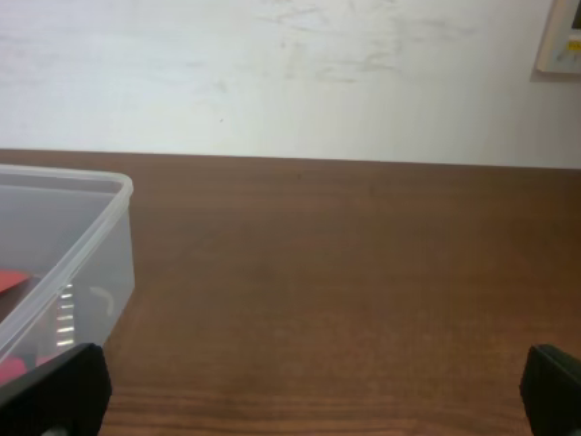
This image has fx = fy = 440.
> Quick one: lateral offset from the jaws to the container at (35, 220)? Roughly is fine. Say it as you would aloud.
left by twenty-two centimetres
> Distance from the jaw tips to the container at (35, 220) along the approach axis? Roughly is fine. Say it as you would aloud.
twenty-four centimetres
